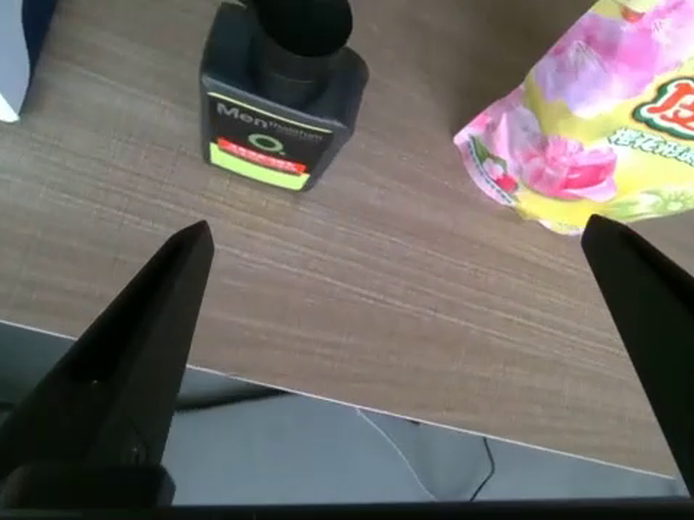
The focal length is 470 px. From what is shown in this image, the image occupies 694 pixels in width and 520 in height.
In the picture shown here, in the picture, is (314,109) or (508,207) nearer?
(314,109)

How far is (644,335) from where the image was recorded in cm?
9.9

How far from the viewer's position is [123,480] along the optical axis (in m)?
0.062

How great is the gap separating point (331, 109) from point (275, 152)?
0.165ft

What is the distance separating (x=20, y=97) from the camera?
0.251 m

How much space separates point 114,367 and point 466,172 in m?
0.287

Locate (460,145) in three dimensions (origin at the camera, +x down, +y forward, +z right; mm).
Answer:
(-80, 327, 79)

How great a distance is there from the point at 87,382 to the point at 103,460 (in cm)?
1.4

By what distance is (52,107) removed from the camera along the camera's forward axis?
0.262m

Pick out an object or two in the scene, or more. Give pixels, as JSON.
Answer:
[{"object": "pink pouch", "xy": [651, 114]}, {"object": "small black bottle", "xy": [281, 101]}]

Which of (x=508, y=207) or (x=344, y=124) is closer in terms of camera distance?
(x=344, y=124)

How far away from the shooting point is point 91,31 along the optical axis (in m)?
0.271

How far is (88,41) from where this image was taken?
0.270 meters

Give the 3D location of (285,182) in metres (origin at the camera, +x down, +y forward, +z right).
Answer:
(-0.047, 0.284, -0.037)

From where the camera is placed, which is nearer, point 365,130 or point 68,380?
point 68,380

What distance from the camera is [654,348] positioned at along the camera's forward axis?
0.316 ft

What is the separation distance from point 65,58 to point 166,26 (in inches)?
2.32

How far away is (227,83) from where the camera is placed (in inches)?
7.83
